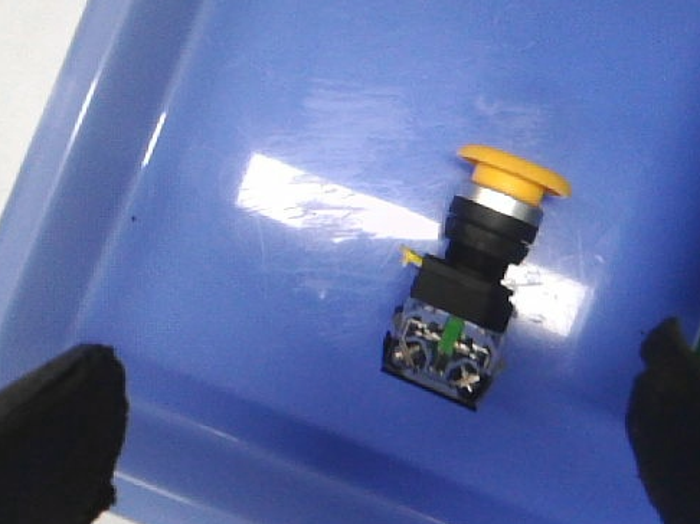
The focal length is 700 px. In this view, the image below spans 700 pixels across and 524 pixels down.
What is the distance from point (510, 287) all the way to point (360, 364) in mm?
59

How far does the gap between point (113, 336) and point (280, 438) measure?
0.223ft

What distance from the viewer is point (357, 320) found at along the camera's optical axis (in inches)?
9.71

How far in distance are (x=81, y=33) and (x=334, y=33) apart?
3.25 inches

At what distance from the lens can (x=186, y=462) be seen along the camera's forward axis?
0.777 ft

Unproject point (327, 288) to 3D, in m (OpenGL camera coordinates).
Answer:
(-0.008, -0.009, -0.248)

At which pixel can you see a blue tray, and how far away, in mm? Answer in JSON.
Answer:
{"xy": [285, 92], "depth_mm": 249}

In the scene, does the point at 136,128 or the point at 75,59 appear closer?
the point at 75,59

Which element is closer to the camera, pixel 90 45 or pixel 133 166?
pixel 90 45

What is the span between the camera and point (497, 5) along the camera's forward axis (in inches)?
9.62

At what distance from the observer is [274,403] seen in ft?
0.82

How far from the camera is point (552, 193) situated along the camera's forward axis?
222 mm

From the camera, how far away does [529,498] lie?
0.24 meters

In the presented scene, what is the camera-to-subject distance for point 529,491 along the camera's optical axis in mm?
243

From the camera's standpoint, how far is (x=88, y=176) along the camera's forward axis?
0.761ft

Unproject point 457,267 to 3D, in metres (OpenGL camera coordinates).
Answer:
(0.033, -0.002, -0.218)

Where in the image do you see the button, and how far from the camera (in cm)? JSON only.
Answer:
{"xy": [473, 278], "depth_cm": 21.6}

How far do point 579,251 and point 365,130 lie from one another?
0.282 ft

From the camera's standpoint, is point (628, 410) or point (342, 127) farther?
point (342, 127)
